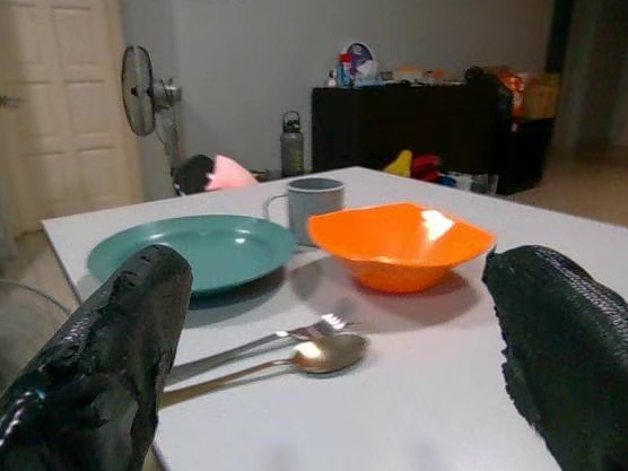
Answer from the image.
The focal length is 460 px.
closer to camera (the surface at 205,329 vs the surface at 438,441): The surface at 438,441.
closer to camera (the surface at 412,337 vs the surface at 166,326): The surface at 166,326.
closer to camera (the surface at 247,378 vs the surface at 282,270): The surface at 247,378.
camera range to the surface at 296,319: 0.431 metres.
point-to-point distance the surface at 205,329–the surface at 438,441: 0.218 metres.
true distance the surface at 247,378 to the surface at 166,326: 0.284 metres.
